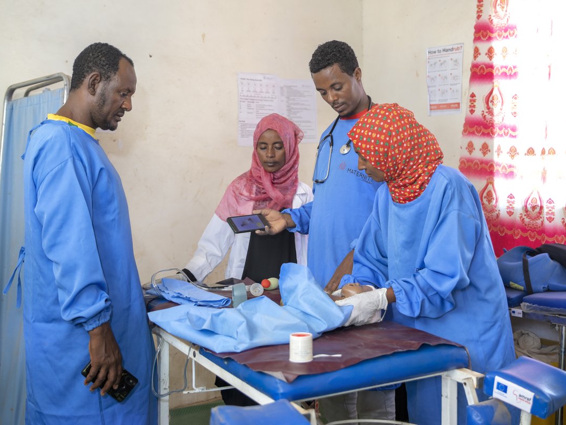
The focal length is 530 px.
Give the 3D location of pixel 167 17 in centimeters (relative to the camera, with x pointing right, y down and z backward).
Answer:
(-66, -112, -308)

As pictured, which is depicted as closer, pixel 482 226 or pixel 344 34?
pixel 482 226

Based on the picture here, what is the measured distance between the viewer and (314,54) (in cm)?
218

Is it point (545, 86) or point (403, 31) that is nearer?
point (545, 86)

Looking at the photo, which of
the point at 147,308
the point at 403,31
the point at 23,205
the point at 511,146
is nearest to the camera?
the point at 147,308

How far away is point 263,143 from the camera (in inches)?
102

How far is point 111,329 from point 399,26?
2798 mm

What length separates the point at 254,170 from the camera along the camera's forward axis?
103 inches

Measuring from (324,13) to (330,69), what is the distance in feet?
5.88

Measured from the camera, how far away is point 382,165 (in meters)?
1.56

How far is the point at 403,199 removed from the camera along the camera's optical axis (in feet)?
5.22

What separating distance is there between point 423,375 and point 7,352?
1898 millimetres

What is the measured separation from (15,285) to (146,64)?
1.39 meters

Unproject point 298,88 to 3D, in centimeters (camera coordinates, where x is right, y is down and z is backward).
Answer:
(10, -84, -359)

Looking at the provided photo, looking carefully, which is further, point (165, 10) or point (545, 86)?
point (165, 10)

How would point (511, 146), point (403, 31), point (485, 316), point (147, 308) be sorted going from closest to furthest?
1. point (485, 316)
2. point (147, 308)
3. point (511, 146)
4. point (403, 31)

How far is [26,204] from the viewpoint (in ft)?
5.21

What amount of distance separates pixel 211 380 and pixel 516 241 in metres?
1.97

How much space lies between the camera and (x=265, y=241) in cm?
250

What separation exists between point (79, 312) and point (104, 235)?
27cm

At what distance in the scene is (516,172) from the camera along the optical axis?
2.73 meters

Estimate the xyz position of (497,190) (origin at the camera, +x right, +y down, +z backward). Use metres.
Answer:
(1.14, -0.11, -2.82)

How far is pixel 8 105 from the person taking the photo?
2.42 meters
